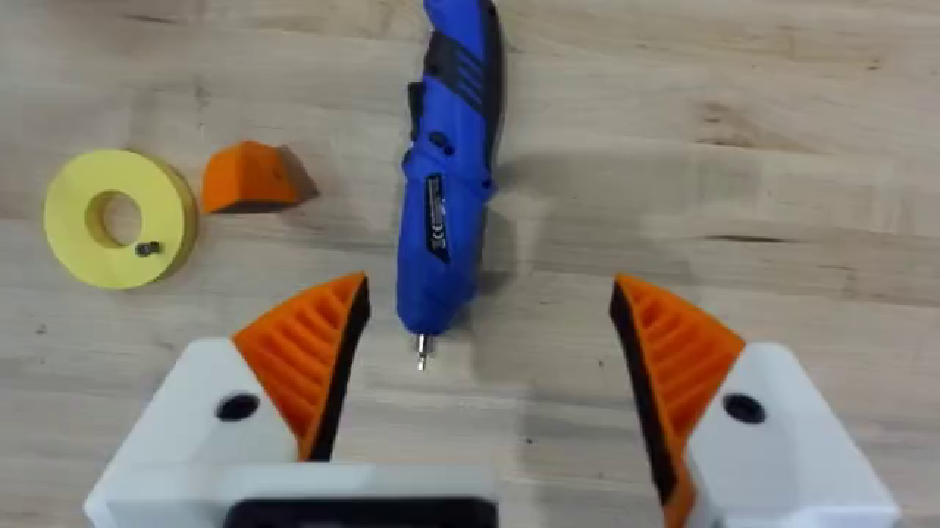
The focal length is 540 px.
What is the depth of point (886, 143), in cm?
35.0
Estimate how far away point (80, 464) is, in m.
0.372
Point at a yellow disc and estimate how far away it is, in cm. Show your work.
Pixel: (103, 173)
Edges: (44, 219), (196, 219)
Size in pixels = 196 - 44 = 152 px
Real size: about 9.3 cm
Distance = focal length * real size / size in pixels = 540 * 9.3 / 152 = 33.0 cm
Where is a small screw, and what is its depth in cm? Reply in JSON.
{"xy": [144, 248], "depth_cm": 33.2}
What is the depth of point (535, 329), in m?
0.362
